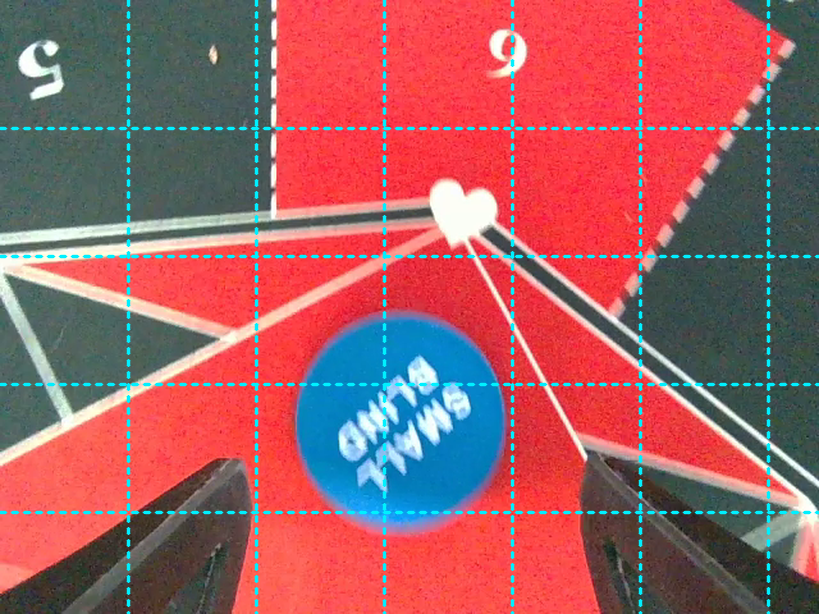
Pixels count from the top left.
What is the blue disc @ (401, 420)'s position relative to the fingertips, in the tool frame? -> 0.3cm to the left / 0.1cm up / 2.0cm forward
